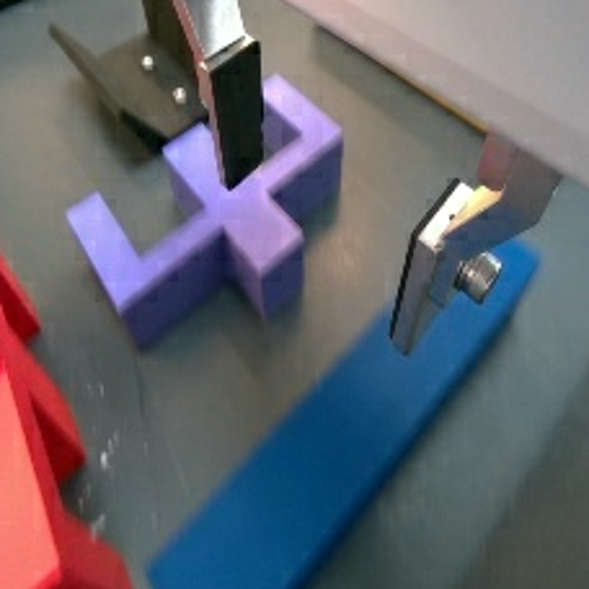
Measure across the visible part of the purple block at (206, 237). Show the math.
True size ≈ 15.2 cm
Opposite edges: (111, 299), (341, 150)
Size in the image = sqrt((341 - 111)^2 + (299 - 150)^2) = 274 px
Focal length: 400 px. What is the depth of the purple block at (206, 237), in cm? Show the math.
Depth = focal length * true size / size in the image = 400 * 15.2 / 274 = 22.2 cm
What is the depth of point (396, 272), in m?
0.240
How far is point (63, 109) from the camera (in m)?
0.324
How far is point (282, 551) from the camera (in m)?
0.140
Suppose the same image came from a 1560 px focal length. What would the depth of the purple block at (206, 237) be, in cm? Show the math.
Depth = focal length * true size / size in the image = 1560 * 15.2 / 274 = 86.5 cm
